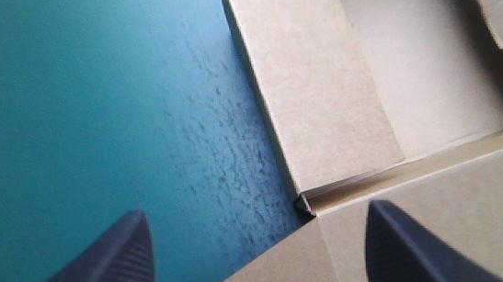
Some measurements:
* **jaw tip to the box at (402, 80) distance:** 32.5 centimeters.
